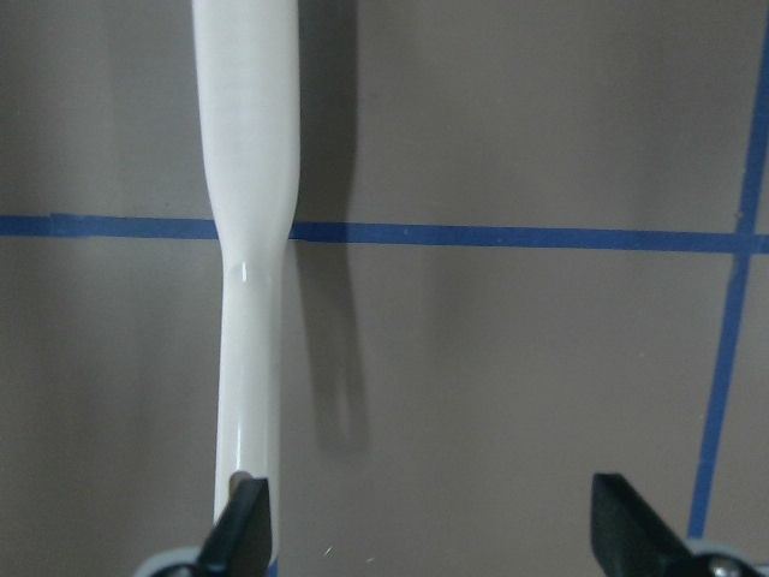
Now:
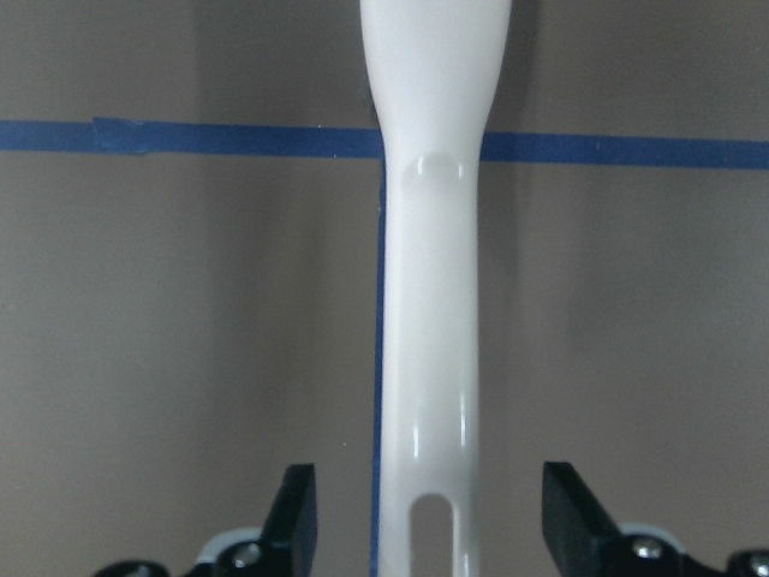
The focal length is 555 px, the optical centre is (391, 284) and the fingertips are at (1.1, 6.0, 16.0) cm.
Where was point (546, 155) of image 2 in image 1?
[369, 238]
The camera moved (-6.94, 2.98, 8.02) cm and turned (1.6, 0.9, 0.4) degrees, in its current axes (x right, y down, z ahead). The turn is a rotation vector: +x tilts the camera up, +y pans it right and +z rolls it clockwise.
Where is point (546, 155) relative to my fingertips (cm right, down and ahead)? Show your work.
In image 1: (369, 238)
Lens distortion: small
With the camera's turn undone = (369, 238) rotated by (-1.6, -0.9, -0.4) degrees = (360, 254)
Parallax in x = 360 - 546 = -186 px
Pixels from centre = 360 - 391 = -31 px
Depth = (focal length · move right - pixels from centre · move ahead) / parallax = (555 · (-6.94) - (-31) · 8.02) / (-186) = (-3851.7 - (-248.62)) / (-186) = -3603.08 / (-186) = 19.4 cm
Right of the camera = (x - centre x) · depth / focal length = (546 - 391) · 19.4 / 555 = 5.4 cm
Down from the camera = (y - centre y) · depth / focal length = (155 - 284) · 19.4 / 555 = -4.5 cm
Offset = (right, down, depth) - fingertips = (5.4, -4.5, 19.4) - (1.1, 6.0, 16.0) = (4.3, -10.5, 3.4) cm
Would closing now pinch that exact spot? no
